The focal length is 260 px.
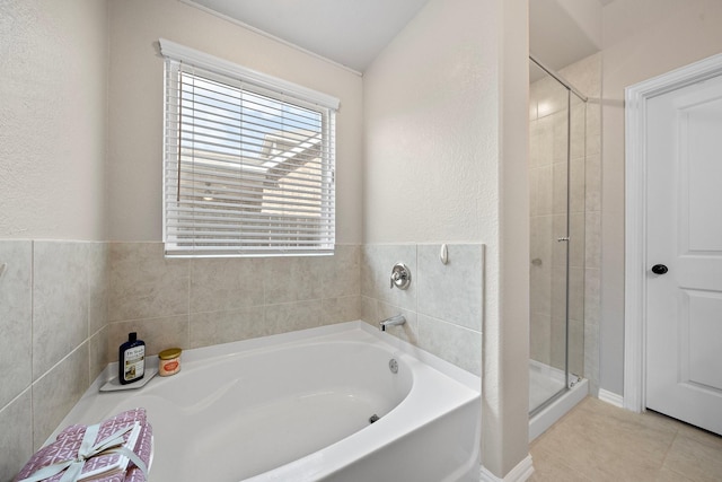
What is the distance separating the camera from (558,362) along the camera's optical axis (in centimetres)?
174

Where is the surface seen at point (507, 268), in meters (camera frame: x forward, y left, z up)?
(1.06, -0.60, -0.11)

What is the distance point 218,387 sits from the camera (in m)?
1.31

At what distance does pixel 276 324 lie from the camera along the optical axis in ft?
5.14

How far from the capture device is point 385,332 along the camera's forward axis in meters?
1.61

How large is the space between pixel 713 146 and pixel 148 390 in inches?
118

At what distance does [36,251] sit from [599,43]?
298 centimetres

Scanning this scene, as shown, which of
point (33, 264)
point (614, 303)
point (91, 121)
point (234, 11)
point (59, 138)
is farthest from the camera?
point (614, 303)

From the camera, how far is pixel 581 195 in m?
1.80

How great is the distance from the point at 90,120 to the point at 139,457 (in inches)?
47.5

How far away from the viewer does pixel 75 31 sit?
36.3 inches

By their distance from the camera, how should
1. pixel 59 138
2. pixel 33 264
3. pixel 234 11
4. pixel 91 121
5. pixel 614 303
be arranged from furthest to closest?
pixel 614 303 → pixel 234 11 → pixel 91 121 → pixel 59 138 → pixel 33 264

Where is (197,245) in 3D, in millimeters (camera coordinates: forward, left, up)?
(1397, 878, -24)

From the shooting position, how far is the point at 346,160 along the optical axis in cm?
185

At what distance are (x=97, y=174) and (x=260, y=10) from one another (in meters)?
1.15

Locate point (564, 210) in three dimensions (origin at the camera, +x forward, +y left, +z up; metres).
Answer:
(1.79, -1.41, 0.21)

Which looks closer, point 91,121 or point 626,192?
point 91,121

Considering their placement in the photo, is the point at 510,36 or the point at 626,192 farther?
the point at 626,192

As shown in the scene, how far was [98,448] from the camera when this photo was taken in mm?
632

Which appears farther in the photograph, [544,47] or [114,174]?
[544,47]

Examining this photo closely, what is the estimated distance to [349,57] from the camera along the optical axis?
68.4 inches

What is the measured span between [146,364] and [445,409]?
4.54 feet

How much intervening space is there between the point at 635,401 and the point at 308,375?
1.99 metres
